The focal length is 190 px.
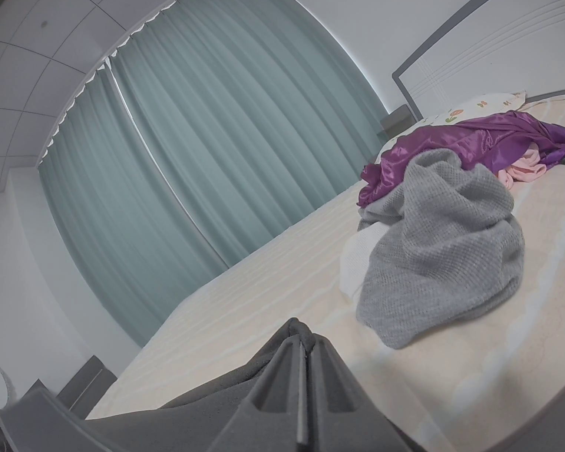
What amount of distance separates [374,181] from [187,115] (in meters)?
1.525

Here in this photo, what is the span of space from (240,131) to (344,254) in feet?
4.308

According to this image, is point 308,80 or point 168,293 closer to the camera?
point 308,80

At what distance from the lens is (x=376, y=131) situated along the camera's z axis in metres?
1.322

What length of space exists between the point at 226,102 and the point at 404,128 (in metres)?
1.257

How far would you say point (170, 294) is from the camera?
1.539 metres

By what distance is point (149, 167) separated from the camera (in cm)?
135.1

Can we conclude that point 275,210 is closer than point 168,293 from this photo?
Yes

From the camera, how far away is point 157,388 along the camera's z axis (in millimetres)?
293

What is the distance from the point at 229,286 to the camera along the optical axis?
718 mm

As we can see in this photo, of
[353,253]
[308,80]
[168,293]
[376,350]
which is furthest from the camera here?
[168,293]

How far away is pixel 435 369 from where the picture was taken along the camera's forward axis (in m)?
0.087

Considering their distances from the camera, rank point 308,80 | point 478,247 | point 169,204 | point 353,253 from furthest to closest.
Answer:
point 169,204, point 308,80, point 353,253, point 478,247

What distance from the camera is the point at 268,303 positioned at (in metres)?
0.370

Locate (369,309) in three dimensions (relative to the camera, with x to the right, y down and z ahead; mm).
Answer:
(79, 76, 155)

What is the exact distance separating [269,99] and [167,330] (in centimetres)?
151.8

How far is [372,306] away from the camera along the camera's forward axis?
0.154 metres

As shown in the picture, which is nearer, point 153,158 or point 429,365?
point 429,365

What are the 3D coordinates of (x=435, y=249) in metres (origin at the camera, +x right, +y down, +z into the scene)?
(0.116, 0.016, 0.118)

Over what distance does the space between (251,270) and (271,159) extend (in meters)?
0.867

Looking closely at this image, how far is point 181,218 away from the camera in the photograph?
1.410 metres

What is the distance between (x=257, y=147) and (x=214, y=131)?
34.7 centimetres

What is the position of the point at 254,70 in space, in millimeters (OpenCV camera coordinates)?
(-234, -1156, 1211)
